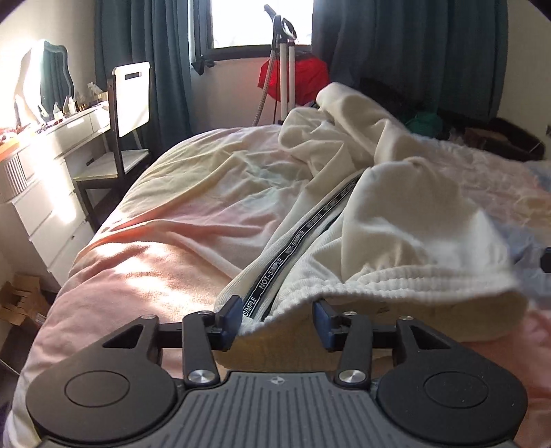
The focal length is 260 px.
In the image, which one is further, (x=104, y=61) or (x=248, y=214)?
(x=104, y=61)

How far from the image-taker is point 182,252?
0.29 m

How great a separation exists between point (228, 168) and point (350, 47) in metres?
1.46

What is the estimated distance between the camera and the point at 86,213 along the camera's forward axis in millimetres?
1239

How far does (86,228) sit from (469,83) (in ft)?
8.81

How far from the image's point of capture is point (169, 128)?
5.133 feet

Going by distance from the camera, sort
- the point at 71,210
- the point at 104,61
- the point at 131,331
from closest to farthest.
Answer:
the point at 131,331 → the point at 71,210 → the point at 104,61

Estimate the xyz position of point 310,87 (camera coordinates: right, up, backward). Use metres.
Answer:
(0.176, 0.798, -1.181)

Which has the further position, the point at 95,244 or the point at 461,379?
the point at 95,244

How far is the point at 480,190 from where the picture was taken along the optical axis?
46.7 centimetres

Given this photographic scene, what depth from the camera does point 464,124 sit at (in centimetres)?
139.9

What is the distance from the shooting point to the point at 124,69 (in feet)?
2.69

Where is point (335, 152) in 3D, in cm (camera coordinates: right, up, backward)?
(9.5, 13.8, -39.1)

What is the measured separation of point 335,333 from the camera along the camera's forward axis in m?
0.09

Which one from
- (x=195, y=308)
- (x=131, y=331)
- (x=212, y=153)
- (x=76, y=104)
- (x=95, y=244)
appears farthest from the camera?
(x=76, y=104)

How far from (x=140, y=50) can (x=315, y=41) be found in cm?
117.9

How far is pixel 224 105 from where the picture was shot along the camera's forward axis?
158.9 cm

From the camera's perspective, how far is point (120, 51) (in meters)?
1.18

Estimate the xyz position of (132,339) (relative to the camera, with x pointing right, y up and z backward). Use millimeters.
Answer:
(-53, -37, -78)

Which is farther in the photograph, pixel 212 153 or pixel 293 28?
pixel 293 28

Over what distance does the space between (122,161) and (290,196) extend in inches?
41.89

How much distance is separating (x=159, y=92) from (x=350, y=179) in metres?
1.62

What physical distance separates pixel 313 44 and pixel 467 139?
115.1 centimetres
